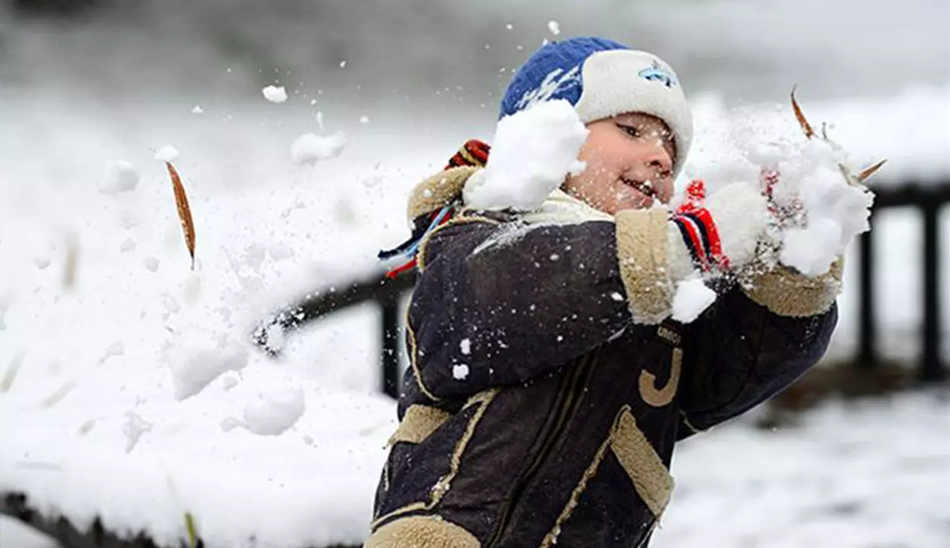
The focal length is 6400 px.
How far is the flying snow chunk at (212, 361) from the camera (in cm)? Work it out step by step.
Endpoints: (166, 359), (248, 359)
True size ≈ 8.4 cm
Size in the image = 248 - 166 = 82 px
Depth = focal length · true size / size in the image = 6400 · 8.4 / 82 = 655.6 cm
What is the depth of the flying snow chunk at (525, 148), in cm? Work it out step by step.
Endpoints: (556, 99), (496, 210)
True size ≈ 12.2 cm
Size in the image = √((556 - 496)² + (210 - 99)²) = 126 px
Depth = focal length · true size / size in the image = 6400 · 12.2 / 126 = 619.7 cm
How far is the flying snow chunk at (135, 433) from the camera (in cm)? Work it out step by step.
Endpoints: (151, 423), (124, 451)
True size ≈ 4.1 cm
Size in the image = √((151 - 124)² + (451 - 423)²) = 39 px
Depth = focal length · true size / size in the image = 6400 · 4.1 / 39 = 672.8 cm
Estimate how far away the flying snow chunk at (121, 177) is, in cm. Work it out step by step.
Endpoints: (101, 177), (139, 177)
True size ≈ 3.9 cm
Size in the image = 139 - 101 = 38 px
Depth = focal length · true size / size in the image = 6400 · 3.9 / 38 = 656.8 cm
